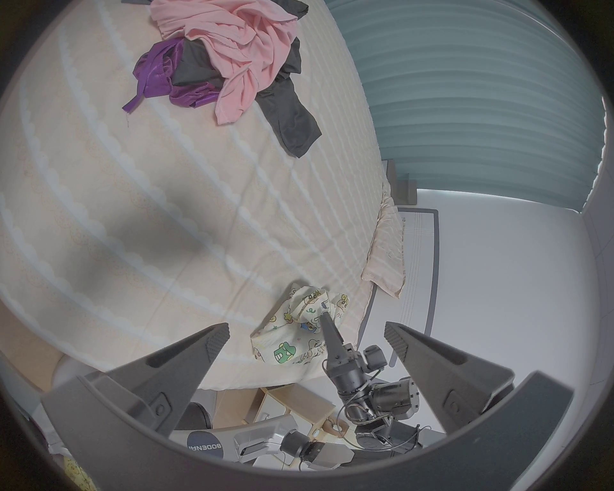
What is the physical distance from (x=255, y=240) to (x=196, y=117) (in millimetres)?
219

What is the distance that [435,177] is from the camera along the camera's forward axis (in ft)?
4.333

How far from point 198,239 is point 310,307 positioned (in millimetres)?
254

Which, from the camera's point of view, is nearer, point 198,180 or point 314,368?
point 198,180

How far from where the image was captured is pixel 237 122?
22.3cm

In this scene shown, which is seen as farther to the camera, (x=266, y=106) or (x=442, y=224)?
(x=442, y=224)

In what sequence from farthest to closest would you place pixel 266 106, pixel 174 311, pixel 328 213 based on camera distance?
1. pixel 328 213
2. pixel 266 106
3. pixel 174 311

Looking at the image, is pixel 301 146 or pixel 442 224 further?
pixel 442 224

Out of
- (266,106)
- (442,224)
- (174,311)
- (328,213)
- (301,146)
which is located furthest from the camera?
(442,224)

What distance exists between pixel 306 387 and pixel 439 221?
174.1cm

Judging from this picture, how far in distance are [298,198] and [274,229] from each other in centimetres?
10.2

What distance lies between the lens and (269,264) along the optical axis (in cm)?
32.0

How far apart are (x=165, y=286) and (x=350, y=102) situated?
0.887 m

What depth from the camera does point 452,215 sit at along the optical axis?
3.882 feet

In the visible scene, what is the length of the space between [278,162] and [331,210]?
246 mm

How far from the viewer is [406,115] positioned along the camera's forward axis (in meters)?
0.953

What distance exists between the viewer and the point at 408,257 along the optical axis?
1.178m

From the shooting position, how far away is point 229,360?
0.827 feet

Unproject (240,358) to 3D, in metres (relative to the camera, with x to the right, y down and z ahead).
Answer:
(-0.127, 0.218, 0.271)

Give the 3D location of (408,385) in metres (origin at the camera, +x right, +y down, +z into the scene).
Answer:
(0.161, 0.220, 0.186)

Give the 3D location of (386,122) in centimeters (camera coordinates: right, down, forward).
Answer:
(65.9, -100.8, 108.1)

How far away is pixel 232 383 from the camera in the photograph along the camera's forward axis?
10.10 inches

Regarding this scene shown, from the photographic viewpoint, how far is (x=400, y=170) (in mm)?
1476
